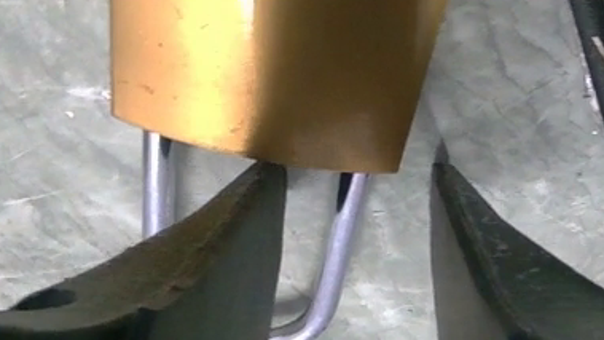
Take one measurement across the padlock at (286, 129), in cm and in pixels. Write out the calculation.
Real span ≈ 5.4 cm
Edges: (111, 85), (400, 158)
Span in the image = √((400 - 111)² + (158 - 85)²) = 298 px
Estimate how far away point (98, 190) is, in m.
0.160
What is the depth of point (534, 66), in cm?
13.5
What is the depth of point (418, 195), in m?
0.155
